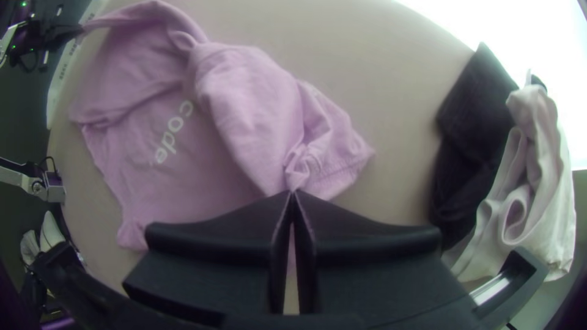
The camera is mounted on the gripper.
Can you tell how far the spot at pixel (428, 214) is from the camera? Roughly is fine. Answer in a sentence. -> It's 177 millimeters away.
Can you tell how far the spot at pixel (239, 40) is from the camera? Roughly is fine. Answer in a sentence. -> It's 234 millimeters away.
Can you tell how far the spot at pixel (420, 16) is from the camera? Roughly is fine. Answer in a sentence. -> It's 204 millimeters away.
Can you tell how far the spot at pixel (340, 31) is from the camera? Roughly is fine. Answer in a sentence. -> It's 216 millimeters away.
Can you tell how far the spot at pixel (271, 39) is from the camera? Roughly is fine. Answer in a sentence. -> It's 227 millimeters away.
